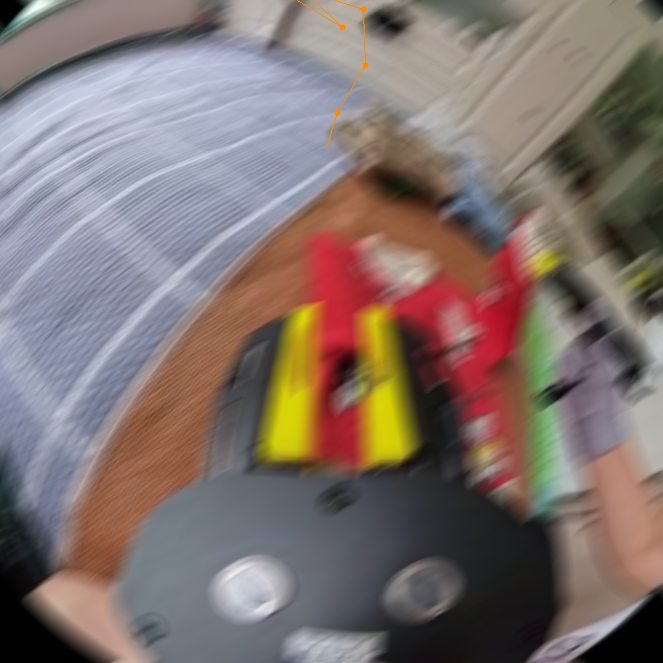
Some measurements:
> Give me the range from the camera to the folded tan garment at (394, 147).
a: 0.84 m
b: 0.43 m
a: 0.84 m
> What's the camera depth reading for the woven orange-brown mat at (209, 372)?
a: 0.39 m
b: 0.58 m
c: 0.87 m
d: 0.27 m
a: 0.39 m
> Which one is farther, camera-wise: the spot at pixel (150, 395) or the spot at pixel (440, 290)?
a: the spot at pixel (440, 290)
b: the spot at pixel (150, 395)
a: the spot at pixel (440, 290)
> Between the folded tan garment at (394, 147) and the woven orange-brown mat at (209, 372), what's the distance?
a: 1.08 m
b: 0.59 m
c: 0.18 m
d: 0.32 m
a: 1.08 m
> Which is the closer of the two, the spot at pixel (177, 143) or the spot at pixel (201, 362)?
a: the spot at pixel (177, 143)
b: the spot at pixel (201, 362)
b: the spot at pixel (201, 362)
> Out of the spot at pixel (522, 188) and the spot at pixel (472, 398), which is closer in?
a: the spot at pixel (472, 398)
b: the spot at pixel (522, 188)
a: the spot at pixel (472, 398)
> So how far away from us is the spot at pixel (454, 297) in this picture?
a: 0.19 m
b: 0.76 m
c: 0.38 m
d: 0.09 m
b: 0.76 m
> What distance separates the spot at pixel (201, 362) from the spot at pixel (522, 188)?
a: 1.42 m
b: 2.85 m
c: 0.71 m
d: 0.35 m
b: 2.85 m
